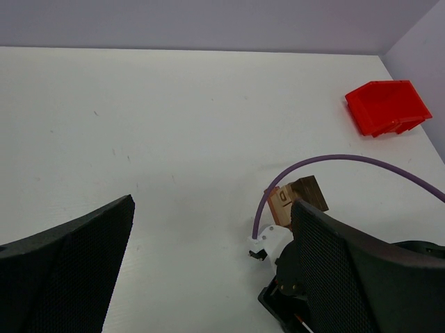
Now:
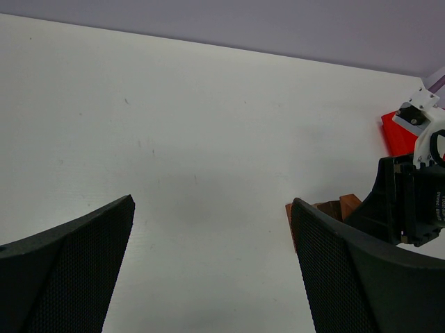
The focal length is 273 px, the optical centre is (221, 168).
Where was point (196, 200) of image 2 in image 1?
[176, 198]
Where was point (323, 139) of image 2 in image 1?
[293, 125]
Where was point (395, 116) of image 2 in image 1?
moved
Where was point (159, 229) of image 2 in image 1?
[143, 231]
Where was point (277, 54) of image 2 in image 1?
[238, 50]
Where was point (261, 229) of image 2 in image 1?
[243, 217]
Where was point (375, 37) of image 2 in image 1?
[327, 23]
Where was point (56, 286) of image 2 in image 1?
on the gripper
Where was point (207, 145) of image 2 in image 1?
[180, 144]
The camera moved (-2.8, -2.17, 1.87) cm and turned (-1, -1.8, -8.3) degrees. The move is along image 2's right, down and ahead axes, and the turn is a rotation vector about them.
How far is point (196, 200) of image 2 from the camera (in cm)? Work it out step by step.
Same point in image 1: (176, 198)
Lens distortion: small
Corrected for the turn = (176, 198) rotated by (1, 1.8, 8.3) degrees = (181, 187)
Disparity in x = 181 - 196 = -15 px
Pixels from centre = 181 - 221 = -40 px
Depth = (focal length * move right - pixels from centre * move ahead) / disparity = (273 * (-2.8) - (-40) * 1.87) / (-15) = (-764.4 - (-74.8)) / (-15) = -689.6 / (-15) = 46.0 cm
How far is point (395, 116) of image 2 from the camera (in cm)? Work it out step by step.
Same point in image 1: it moved, so can't triangulate
Depth ~ 30.3 cm
